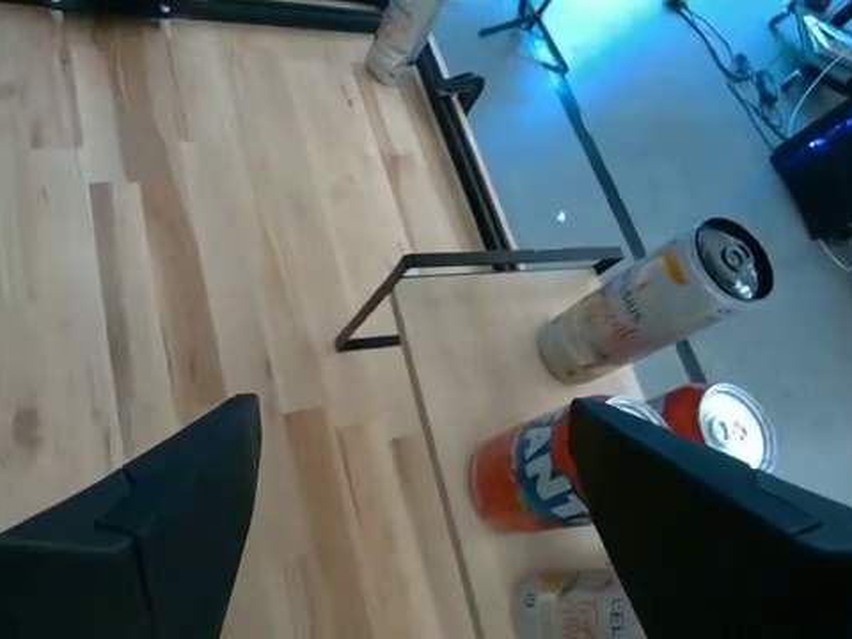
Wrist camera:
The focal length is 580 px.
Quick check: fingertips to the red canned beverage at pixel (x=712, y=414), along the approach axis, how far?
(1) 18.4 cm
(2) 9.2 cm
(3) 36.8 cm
(1)
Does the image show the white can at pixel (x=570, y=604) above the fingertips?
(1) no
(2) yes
(1)
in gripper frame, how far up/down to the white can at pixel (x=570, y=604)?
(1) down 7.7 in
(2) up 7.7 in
(1)
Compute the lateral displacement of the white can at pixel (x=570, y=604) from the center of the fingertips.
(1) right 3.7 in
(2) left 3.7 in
(1)
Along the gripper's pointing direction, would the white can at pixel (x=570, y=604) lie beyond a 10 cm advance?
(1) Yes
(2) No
(1)
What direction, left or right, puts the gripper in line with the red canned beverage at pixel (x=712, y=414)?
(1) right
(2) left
(1)
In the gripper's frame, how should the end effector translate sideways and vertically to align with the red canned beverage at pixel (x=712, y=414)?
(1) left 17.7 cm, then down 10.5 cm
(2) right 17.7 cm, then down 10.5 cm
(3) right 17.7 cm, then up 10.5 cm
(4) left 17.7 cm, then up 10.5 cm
(2)
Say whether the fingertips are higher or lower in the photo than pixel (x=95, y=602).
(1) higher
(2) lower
(1)
